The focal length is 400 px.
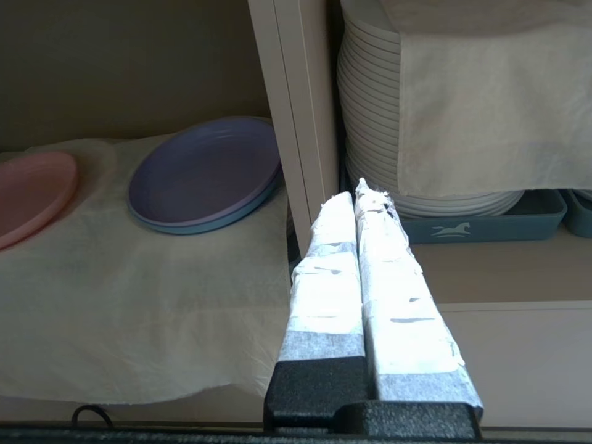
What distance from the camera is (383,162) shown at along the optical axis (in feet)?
1.221

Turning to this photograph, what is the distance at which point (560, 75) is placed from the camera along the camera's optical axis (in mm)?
297

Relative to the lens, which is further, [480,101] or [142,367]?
[142,367]

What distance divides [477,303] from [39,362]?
525 mm

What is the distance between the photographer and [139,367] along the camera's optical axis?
1.590 feet

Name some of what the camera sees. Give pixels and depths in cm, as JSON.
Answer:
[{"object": "grey-blue tray", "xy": [480, 224], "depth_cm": 40.5}, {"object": "dividing post", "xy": [296, 123], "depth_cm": 26.2}]

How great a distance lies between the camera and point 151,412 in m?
0.630

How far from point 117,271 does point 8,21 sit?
1.353ft

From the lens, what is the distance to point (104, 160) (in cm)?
54.6

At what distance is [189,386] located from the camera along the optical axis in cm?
48.9

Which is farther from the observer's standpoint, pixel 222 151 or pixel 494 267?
pixel 222 151

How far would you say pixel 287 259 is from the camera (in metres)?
0.410

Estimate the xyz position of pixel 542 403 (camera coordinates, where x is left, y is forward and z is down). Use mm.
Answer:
(-318, 485, 234)

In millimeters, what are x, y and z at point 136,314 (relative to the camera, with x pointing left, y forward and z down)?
(176, 449, 102)

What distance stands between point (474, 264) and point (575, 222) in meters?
0.119

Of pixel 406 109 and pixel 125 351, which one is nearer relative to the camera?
pixel 406 109

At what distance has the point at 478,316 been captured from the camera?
0.379 meters

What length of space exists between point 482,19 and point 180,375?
0.486m
